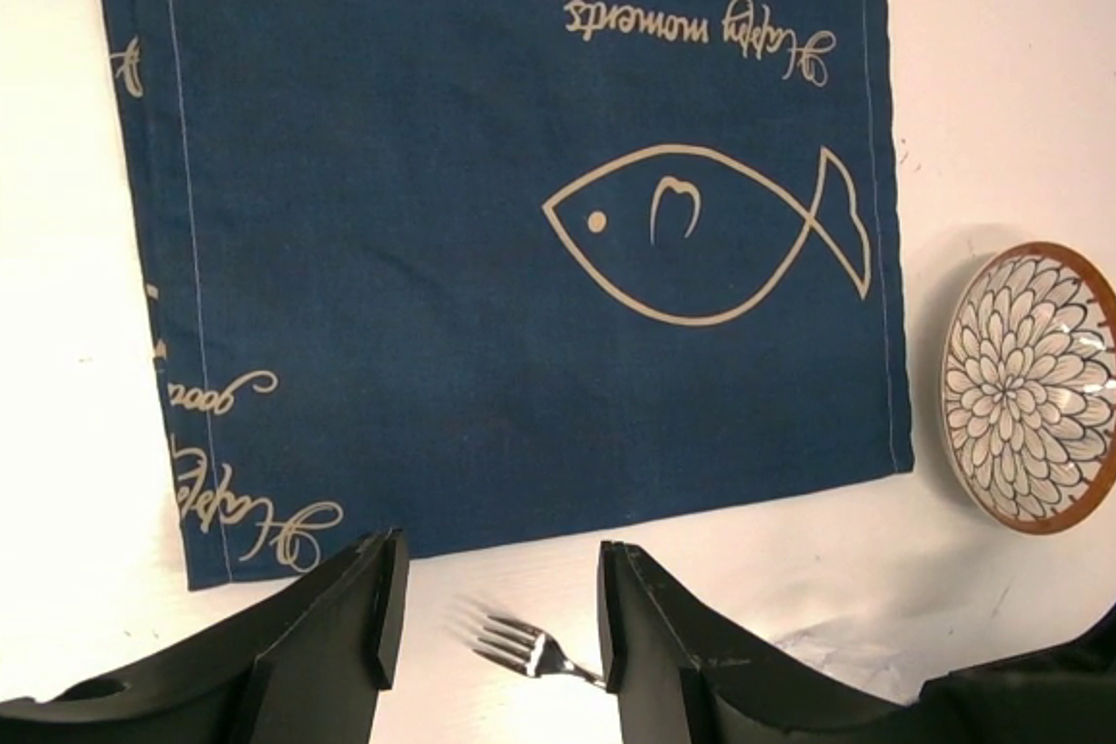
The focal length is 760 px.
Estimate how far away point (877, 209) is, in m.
0.507
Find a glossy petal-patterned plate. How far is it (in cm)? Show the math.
Position in the image: (1039, 387)
Edge pixels: (1038, 242), (1038, 534)
Size in the image = 534 - 242 = 292 px
Actual size ≈ 20.5 cm
Distance = focal length × actual size / size in the image = 760 × 20.5 / 292 = 53.4 cm
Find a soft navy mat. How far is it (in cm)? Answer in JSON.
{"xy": [489, 290], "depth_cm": 40.4}
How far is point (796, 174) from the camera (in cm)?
48.0
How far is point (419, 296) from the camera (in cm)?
38.9
